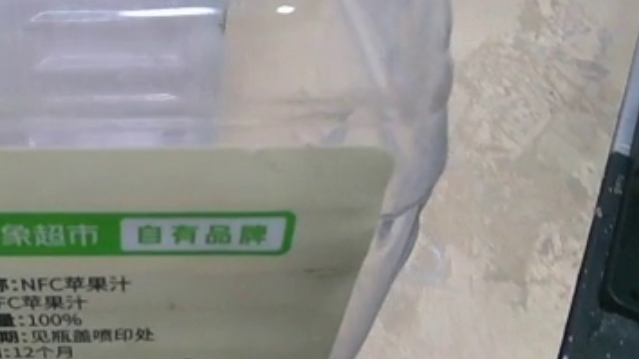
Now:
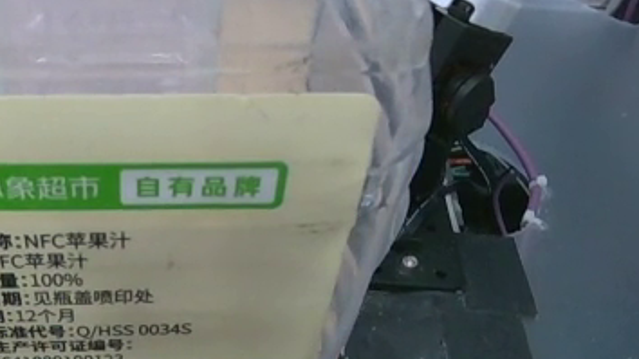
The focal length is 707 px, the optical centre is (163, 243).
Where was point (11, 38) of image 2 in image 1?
moved
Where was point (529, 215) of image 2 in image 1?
out of view
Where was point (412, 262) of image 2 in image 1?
out of view
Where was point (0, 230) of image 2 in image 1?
moved
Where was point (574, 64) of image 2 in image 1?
out of view
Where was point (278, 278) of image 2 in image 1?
moved
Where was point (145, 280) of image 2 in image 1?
moved
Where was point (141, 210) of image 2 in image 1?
moved
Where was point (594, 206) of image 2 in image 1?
out of view
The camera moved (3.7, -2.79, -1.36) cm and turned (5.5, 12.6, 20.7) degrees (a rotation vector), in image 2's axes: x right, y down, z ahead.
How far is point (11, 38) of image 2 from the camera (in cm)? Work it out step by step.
Same point in image 1: it moved, so can't triangulate
Depth by eye ≈ 6.7 cm
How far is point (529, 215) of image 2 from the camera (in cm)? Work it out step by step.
Same point in image 1: out of view, so can't triangulate
Depth by eye ≈ 48.5 cm
